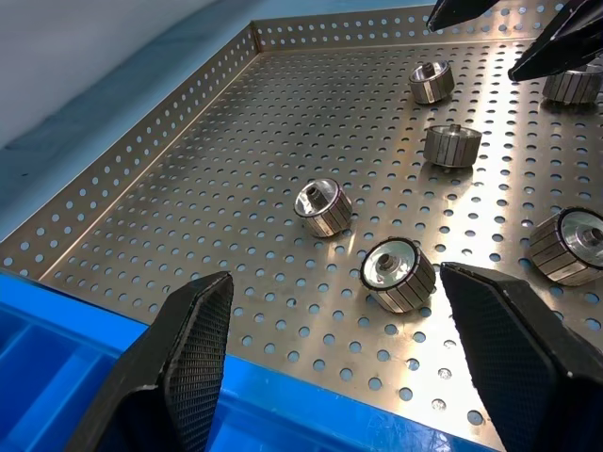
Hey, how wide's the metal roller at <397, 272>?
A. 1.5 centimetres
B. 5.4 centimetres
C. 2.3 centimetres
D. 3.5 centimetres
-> D. 3.5 centimetres
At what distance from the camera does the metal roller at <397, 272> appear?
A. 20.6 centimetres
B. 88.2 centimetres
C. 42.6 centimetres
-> A. 20.6 centimetres
